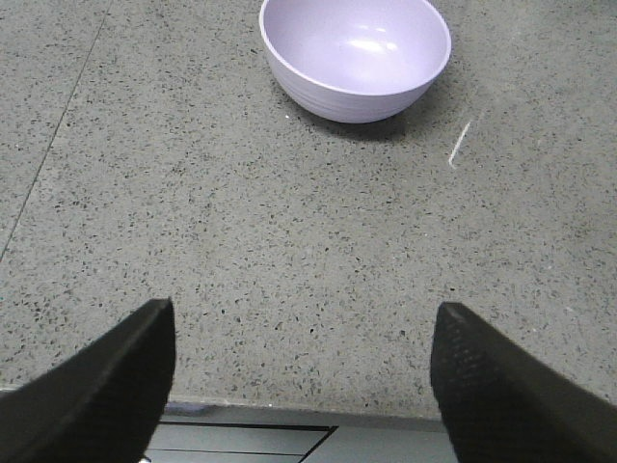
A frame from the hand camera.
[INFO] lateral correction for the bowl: right
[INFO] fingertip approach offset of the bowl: 11.9 inches
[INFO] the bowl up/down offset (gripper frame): up by 1.9 inches
